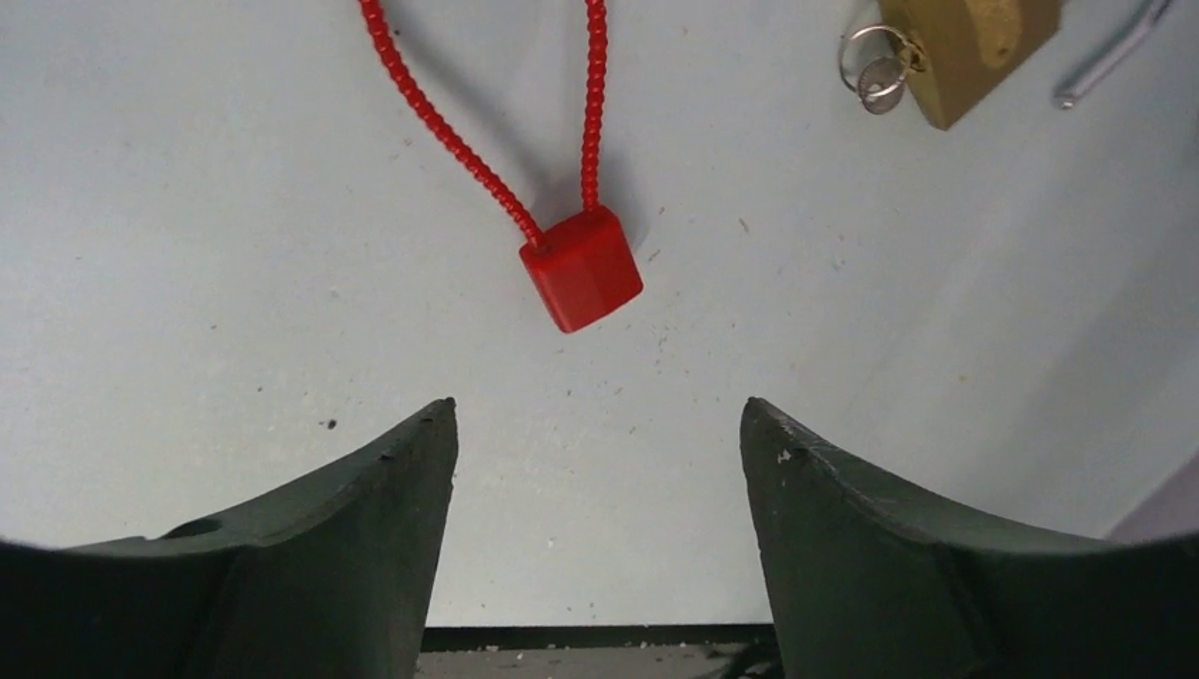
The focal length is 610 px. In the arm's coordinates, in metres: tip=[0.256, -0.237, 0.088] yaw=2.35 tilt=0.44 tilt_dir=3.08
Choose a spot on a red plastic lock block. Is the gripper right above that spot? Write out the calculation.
Red plastic lock block: at (584, 275)
Where the gripper would land: (533, 294)
Offset right in the image: about 0.016 m
Offset up in the image: about 0.007 m
Image right, in the arm's axes = (cos(yaw), sin(yaw)) = (cos(2.35), sin(2.35)) = (-0.703, 0.711)
Image up, in the arm's axes = (-sin(yaw), cos(yaw)) = (-0.711, -0.703)
Move = offset right * image right + offset up * image up = 0.016 * (-0.703, 0.711) + 0.007 * (-0.711, -0.703) = (-0.016, 0.006) m
Goal = tip + move = (0.256, -0.237) + (-0.016, 0.006) = (0.240, -0.231) m
Length of the move = sqrt((-0.016)^2 + 0.006^2) = 0.017 m
Lined up (within 0.02 m)? 0.017 < 0.02, so yes
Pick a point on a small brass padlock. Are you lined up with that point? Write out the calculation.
Small brass padlock: at (976, 36)
Where the gripper would land: (533, 294)
Offset right in the image: about 0.154 m
Offset up in the image: about 0.070 m
Image right, in the arm's axes = (cos(yaw), sin(yaw)) = (cos(2.35), sin(2.35)) = (-0.703, 0.711)
Image up, in the arm's axes = (-sin(yaw), cos(yaw)) = (-0.711, -0.703)
Move = offset right * image right + offset up * image up = 0.154 * (-0.703, 0.711) + 0.070 * (-0.711, -0.703) = (-0.158, 0.060) m
Goal = tip + move = (0.256, -0.237) + (-0.158, 0.060) = (0.098, -0.177) m
Length of the move = sqrt((-0.158)^2 + 0.060^2) = 0.169 m
Lined up (within 0.02 m)? 0.169 >= 0.02, so no
